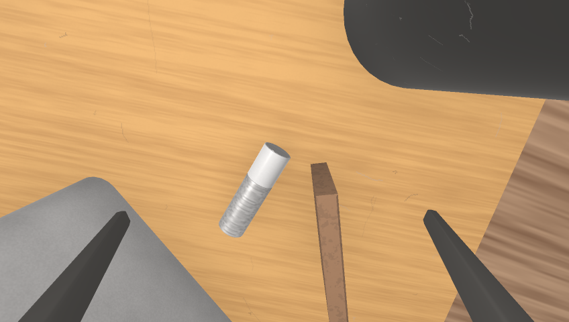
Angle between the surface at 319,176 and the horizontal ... 90 deg
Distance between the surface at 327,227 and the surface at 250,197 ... 0.043 m
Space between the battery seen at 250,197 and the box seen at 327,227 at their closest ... 0.011 m
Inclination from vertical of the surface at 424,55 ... 0 deg
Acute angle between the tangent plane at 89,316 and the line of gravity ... 0 deg
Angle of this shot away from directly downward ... 17 deg
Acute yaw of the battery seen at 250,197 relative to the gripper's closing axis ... 60 deg
